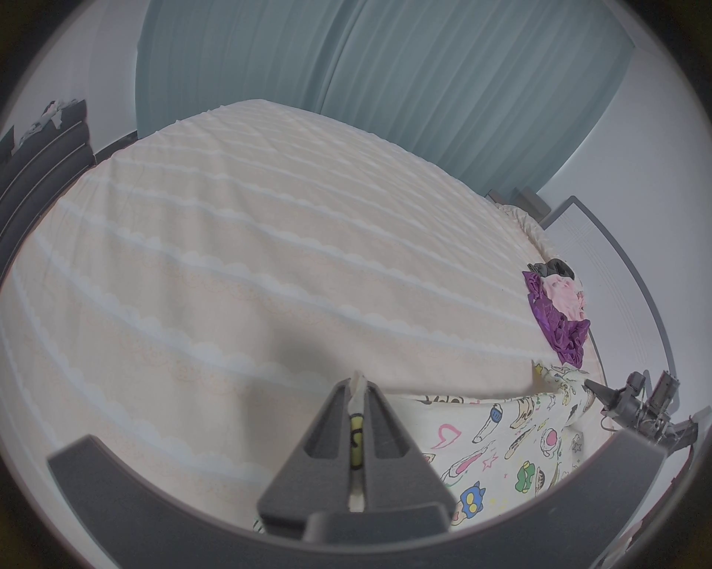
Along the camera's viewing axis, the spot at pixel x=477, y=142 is 94.2 cm out.
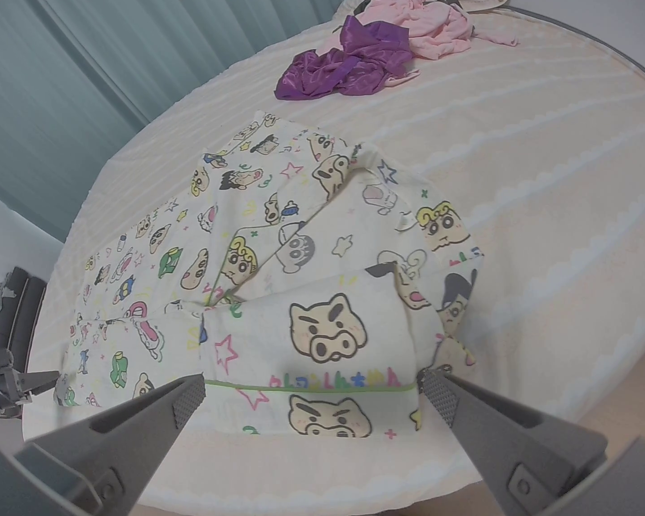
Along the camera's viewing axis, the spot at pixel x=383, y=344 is 12.8 cm out.
